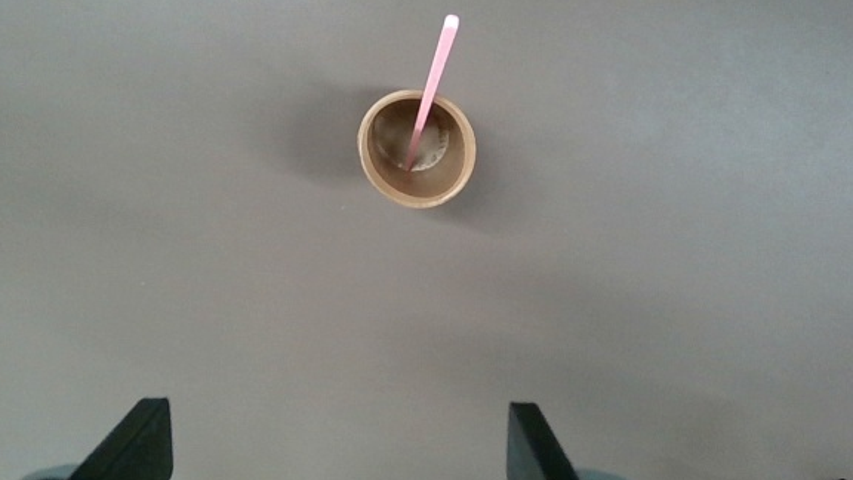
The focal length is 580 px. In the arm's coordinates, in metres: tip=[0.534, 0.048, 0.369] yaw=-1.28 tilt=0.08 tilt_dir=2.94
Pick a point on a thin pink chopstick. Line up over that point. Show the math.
Thin pink chopstick: at (431, 88)
Where the gripper would land: (381, 197)
Offset right in the picture ≈ 0.037 m
Offset up in the picture ≈ 0.096 m
Picture right, in the arm's axes = (cos(yaw), sin(yaw)) = (cos(-1.28), sin(-1.28)) = (0.287, -0.958)
Picture up, in the arm's axes = (-sin(yaw), cos(yaw)) = (0.958, 0.287)
Move = offset right · picture right + offset up · picture up = 0.037 · (0.287, -0.958) + 0.096 · (0.958, 0.287) = (0.103, -0.008) m
Goal = tip + move = (0.534, 0.048) + (0.103, -0.008) = (0.637, 0.040) m
Distance to move = √(0.103² + (-0.008)²) = 0.103 m
Lined up already (within 0.02 m)? 0.103 ≥ 0.02, so no
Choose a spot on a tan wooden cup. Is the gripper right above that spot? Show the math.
Tan wooden cup: at (376, 169)
Where the gripper would land: (381, 197)
Offset right in the picture ≈ -0.001 m
Offset up in the picture ≈ 0.040 m
Picture right, in the arm's axes = (cos(yaw), sin(yaw)) = (cos(-1.28), sin(-1.28)) = (0.287, -0.958)
Picture up, in the arm's axes = (-sin(yaw), cos(yaw)) = (0.958, 0.287)
Move = offset right · picture right + offset up · picture up = -0.001 · (0.287, -0.958) + 0.040 · (0.958, 0.287) = (0.038, 0.012) m
Goal = tip + move = (0.534, 0.048) + (0.038, 0.012) = (0.572, 0.060) m
Distance to move = √(0.038² + 0.012²) = 0.040 m
Lined up (within 0.02 m)? 0.040 ≥ 0.02, so no
